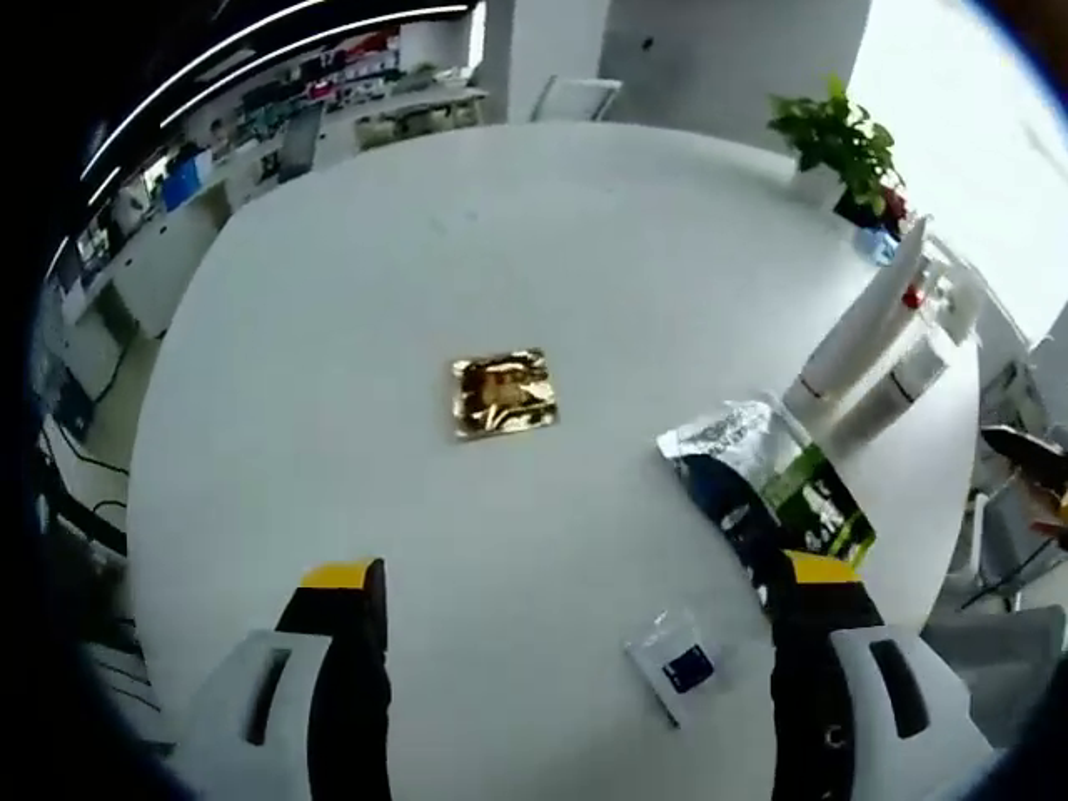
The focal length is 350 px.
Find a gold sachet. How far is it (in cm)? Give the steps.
Pixel: (504, 394)
Endpoints: (452, 401), (551, 386)
Span in the image = sqrt((551 - 452)^2 + (401 - 386)^2) = 100 px
Actual span ≈ 6.4 cm
Depth = focal length * actual span / span in the image = 350 * 6.4 / 100 = 22.4 cm
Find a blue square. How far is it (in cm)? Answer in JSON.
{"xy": [676, 663], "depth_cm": 14.0}
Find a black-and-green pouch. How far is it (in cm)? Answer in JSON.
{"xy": [773, 484], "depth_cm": 19.6}
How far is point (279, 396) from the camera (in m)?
0.201
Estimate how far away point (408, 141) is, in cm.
59.5
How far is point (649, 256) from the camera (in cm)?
33.1
